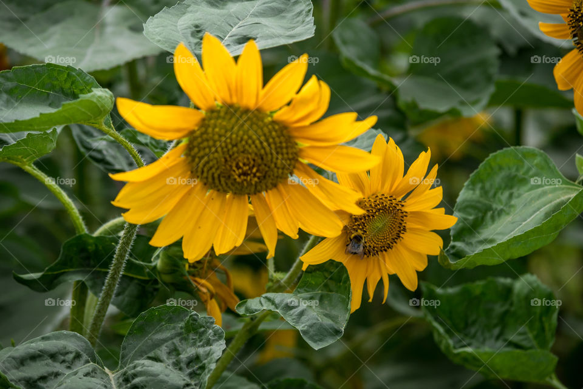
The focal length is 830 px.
What depth would a depth sensor at the camera report for the hairy stem at pixel (111, 281), in inches? A rough figure will do.
=> 21 inches
What's the sunflower at pixel (240, 153)'s width, in inches? A rough figure will do.
=> 6 inches
Longest visible extent of the smaller sunflower at pixel (387, 223), in inches? A rough figure will do.
=> 5 inches
Does the sunflower center disc at pixel (240, 152) fit in 5 inches of space side to side? Answer yes or no.
=> Yes
The hairy stem at pixel (111, 281) less wide than 0.8 inches? Answer yes or no.
=> Yes
